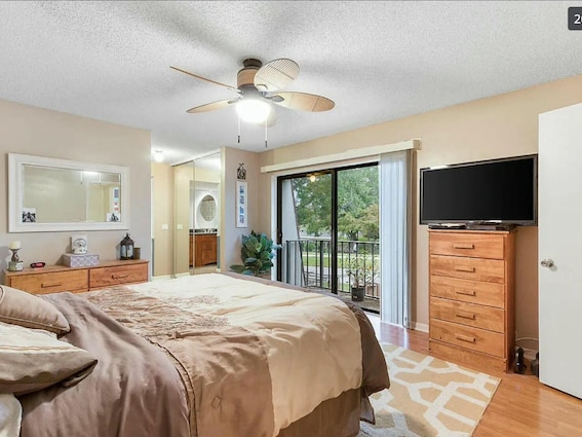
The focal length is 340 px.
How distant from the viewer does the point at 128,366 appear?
1.17m

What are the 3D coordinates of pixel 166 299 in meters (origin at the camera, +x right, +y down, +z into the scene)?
(-0.77, 0.50, 2.11)

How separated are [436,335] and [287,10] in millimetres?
2910

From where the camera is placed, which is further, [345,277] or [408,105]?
[345,277]

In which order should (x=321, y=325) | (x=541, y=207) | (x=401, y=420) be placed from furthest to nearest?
(x=541, y=207), (x=401, y=420), (x=321, y=325)

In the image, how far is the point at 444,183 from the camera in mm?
3242

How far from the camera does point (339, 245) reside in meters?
4.81

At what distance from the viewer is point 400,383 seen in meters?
2.52

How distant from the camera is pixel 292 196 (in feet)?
17.8

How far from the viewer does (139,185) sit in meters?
4.27

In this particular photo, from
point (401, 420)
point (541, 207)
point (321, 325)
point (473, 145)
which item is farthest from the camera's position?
point (473, 145)

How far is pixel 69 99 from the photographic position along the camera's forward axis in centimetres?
329

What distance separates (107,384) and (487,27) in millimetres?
2616

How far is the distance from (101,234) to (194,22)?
114 inches

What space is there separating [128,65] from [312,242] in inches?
134

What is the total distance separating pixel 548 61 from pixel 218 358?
9.75ft

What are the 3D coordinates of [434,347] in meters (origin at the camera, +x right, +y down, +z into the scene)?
(1.35, 1.20, 3.10)

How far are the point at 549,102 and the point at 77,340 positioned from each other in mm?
3697

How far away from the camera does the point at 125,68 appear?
2.62 meters

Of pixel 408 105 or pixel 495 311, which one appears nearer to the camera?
pixel 495 311

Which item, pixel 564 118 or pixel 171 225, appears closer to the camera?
pixel 564 118

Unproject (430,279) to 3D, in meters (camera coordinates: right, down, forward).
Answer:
(1.34, 0.58, 3.18)

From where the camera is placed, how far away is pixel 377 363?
1885mm
